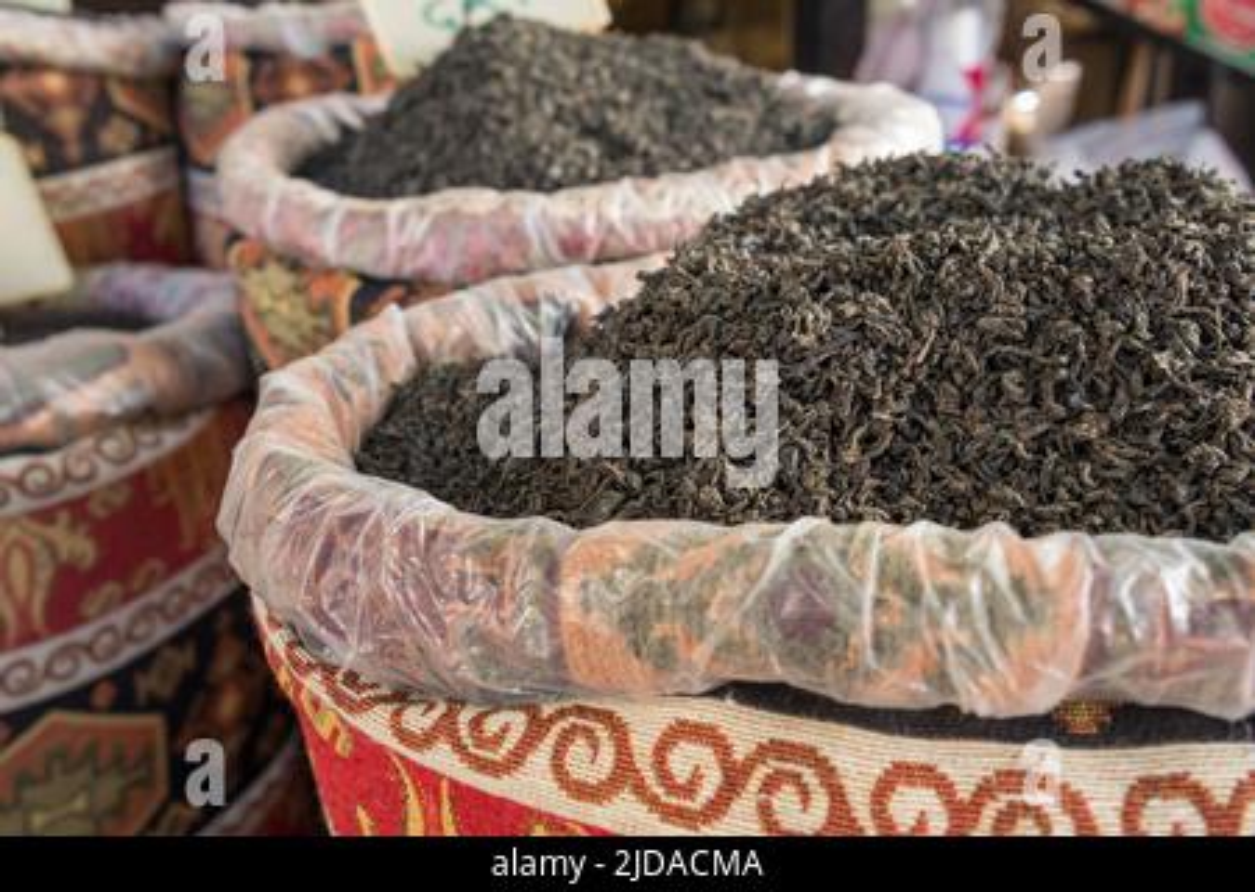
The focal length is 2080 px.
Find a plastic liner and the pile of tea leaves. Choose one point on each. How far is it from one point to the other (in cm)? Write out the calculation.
Plastic liner: at (525, 216), depth: about 130.2 cm
Pile of tea leaves: at (561, 118), depth: about 143.9 cm
Difference in the image plane: about 8.5 cm
Depth difference = 143.9 - 130.2 = 13.7 cm
Total distance = sqrt(difference in the image plane^2 + depth difference^2) = sqrt(8.5^2 + 13.7^2) = 16.1 cm
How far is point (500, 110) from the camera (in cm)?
142.7
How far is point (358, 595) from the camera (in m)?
0.970
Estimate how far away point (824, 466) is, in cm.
98.1
